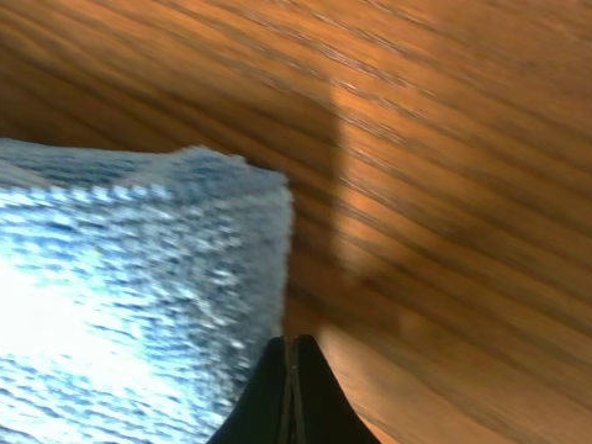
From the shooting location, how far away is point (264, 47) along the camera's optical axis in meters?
0.100

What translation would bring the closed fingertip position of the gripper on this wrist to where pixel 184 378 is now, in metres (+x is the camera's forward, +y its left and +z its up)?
(0.000, 0.024, -0.003)

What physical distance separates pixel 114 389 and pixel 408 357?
7.6cm

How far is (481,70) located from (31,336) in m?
0.123

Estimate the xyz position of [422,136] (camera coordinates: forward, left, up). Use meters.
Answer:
(0.095, -0.030, 0.020)

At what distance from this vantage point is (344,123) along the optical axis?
99mm

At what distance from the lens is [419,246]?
100 millimetres

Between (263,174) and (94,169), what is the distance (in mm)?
42

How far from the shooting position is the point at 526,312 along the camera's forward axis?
0.096 m

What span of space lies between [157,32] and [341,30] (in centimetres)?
4.9

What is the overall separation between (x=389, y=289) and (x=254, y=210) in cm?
4.0

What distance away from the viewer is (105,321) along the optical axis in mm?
88

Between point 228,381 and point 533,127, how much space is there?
9.1 cm

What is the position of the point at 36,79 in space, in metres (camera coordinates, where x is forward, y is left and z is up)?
(0.117, 0.078, 0.043)

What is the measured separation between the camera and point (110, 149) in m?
0.115

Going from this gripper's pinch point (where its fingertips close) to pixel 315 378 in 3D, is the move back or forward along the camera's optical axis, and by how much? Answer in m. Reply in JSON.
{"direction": "back", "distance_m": 0.024}

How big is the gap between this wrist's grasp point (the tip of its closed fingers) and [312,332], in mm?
17

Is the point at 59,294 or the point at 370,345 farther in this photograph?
the point at 370,345

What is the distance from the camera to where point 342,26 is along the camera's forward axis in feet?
0.314

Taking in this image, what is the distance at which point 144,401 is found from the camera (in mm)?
100

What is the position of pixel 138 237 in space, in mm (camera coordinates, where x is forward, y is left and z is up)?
(83, 33, -3)

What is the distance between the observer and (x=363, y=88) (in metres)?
0.097

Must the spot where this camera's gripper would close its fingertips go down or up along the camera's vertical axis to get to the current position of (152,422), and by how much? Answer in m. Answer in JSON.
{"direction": "down", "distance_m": 0.018}

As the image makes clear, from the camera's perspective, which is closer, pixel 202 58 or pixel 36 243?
pixel 36 243
